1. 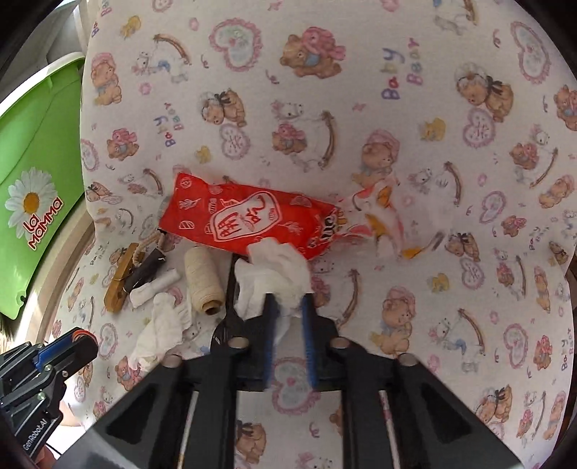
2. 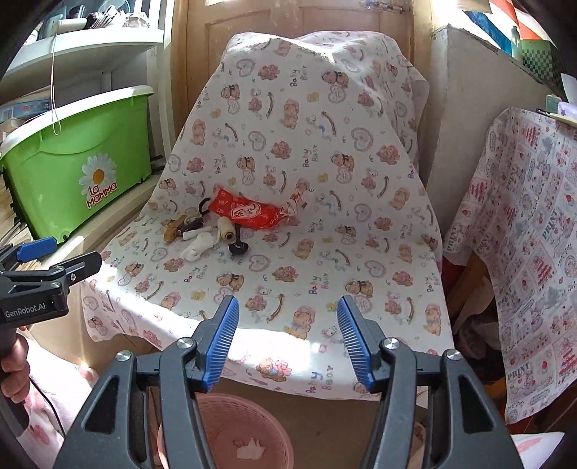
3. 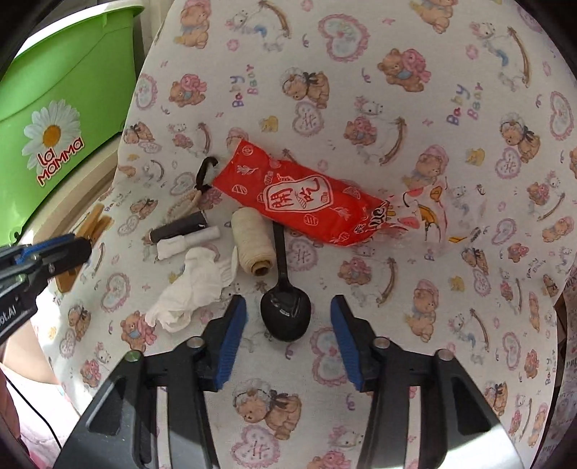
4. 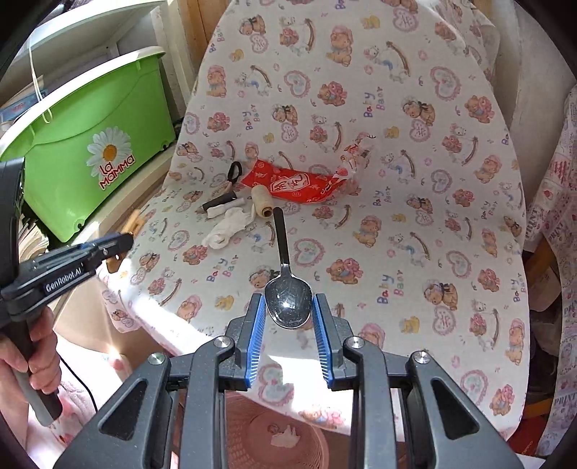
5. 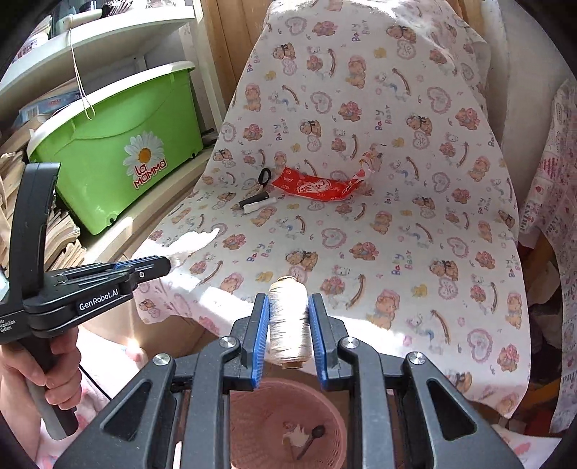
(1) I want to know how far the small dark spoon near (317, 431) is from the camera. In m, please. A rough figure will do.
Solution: 0.39 meters.
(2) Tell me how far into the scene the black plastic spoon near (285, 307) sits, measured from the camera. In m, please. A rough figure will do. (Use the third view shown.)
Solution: 0.12 meters.
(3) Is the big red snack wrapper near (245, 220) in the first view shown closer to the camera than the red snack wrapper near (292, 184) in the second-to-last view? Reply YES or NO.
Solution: YES.
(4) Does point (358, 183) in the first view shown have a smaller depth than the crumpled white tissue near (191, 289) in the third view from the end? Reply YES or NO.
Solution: NO.
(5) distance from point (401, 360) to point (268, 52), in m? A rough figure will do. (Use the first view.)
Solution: 0.16 meters.
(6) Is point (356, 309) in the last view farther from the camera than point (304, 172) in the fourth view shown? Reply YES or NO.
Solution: NO.
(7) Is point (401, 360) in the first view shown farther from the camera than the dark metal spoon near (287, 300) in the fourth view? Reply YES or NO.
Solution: NO.
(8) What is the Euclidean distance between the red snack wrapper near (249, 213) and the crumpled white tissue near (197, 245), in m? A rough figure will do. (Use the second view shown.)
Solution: 0.11 meters.
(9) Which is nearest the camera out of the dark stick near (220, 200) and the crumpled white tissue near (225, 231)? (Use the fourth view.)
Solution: The crumpled white tissue.
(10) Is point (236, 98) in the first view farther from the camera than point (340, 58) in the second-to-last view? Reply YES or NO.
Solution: NO.
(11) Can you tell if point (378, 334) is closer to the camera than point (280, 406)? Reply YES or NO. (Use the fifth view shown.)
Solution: YES.
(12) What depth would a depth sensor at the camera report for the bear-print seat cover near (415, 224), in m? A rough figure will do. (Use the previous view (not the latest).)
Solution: 0.23 meters.
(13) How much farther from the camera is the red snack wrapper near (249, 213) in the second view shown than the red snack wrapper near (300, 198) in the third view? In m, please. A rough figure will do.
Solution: 0.22 meters.
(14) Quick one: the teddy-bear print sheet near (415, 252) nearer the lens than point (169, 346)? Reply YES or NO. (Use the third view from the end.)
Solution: NO.
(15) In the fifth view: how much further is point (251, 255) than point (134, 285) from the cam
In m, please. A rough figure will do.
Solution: 0.13 meters.
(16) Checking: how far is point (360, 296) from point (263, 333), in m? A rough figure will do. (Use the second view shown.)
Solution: 0.13 meters.
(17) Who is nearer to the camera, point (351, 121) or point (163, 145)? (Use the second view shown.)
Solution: Point (351, 121).
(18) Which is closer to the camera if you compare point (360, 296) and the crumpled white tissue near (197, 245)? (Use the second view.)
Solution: Point (360, 296).
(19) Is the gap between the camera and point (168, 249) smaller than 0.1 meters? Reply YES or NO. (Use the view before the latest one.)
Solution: NO.
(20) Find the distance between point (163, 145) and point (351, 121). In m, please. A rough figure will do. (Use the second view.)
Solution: 0.55 meters.
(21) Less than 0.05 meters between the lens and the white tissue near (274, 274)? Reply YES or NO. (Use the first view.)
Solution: NO.
